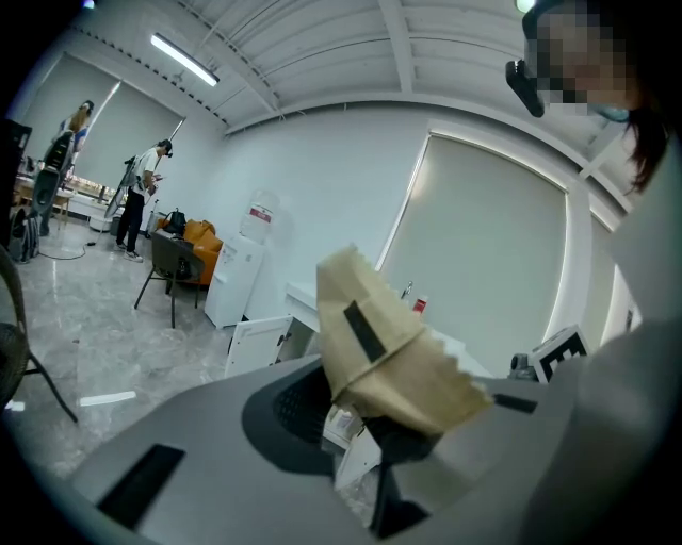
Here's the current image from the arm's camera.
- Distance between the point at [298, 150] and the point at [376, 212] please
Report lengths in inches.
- 51.1 inches.
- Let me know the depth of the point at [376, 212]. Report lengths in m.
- 1.197 meters.
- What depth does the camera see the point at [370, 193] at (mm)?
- 1238 millimeters.
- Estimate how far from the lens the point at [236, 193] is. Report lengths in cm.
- 184.8 centimeters.
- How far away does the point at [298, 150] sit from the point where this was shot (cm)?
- 159.2 centimeters.
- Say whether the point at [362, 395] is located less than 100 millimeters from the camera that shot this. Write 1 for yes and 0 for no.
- 1
